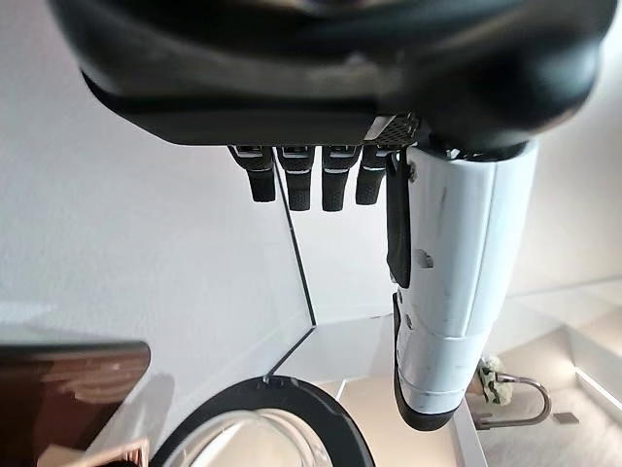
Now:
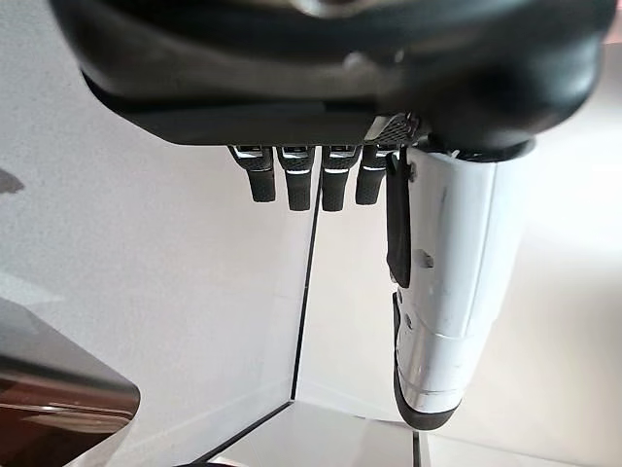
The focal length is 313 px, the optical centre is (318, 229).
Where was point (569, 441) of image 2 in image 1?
[552, 271]
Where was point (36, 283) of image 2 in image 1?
[22, 300]
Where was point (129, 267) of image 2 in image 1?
[106, 259]
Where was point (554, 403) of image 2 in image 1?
[533, 244]
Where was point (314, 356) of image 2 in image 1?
[320, 283]
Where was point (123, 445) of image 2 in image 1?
[173, 404]
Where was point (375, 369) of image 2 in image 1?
[376, 274]
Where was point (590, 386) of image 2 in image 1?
[560, 219]
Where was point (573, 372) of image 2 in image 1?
[543, 212]
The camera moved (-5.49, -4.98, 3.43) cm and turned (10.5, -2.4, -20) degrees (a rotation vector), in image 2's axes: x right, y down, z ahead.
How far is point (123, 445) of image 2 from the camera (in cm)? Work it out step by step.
Same point in image 1: (173, 404)
Lens distortion: small
Corrected for the turn = (173, 404) rotated by (-10.5, 2.4, 20) degrees = (108, 415)
Shift in y = 415 - 445 = -30 px
Pixels from centre = 415 - 229 = 186 px
Depth = (focal length * move down - pixels from centre * move ahead) / shift = (313 * (-4.98) - 186 * 3.43) / (-30) = (-1558.74 - 637.98) / (-30) = -2196.72 / (-30) = 73.2 cm
